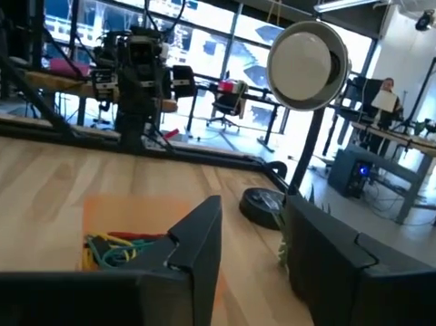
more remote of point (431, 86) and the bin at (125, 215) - point (431, 86)
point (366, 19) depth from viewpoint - 479.6 cm
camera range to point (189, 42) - 452.2 cm
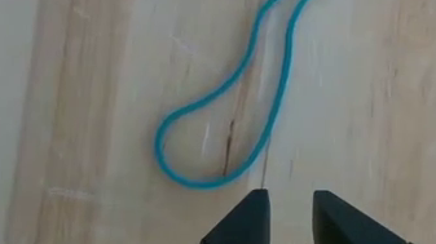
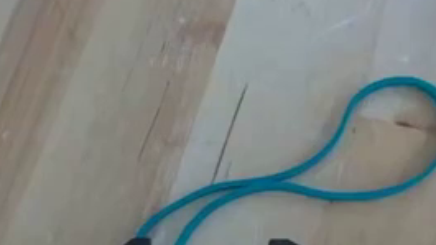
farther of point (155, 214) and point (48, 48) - point (48, 48)
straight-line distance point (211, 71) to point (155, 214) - 4.9 cm
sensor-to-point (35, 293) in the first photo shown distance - 3.5 cm
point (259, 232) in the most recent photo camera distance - 14.8 cm
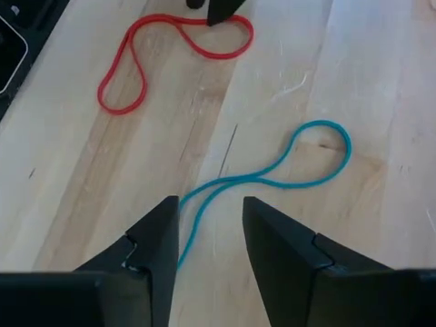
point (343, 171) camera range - 15.4 cm
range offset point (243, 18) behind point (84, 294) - 15.9 cm
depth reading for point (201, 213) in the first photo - 8.7 cm
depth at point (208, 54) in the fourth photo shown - 18.4 cm
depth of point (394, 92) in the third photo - 16.2 cm
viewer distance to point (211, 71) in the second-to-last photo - 17.0 cm
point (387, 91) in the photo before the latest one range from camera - 16.3 cm
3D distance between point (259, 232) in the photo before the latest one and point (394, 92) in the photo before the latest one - 5.7 cm
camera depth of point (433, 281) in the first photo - 4.1 cm
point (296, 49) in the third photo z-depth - 17.1 cm
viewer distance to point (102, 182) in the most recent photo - 16.3 cm
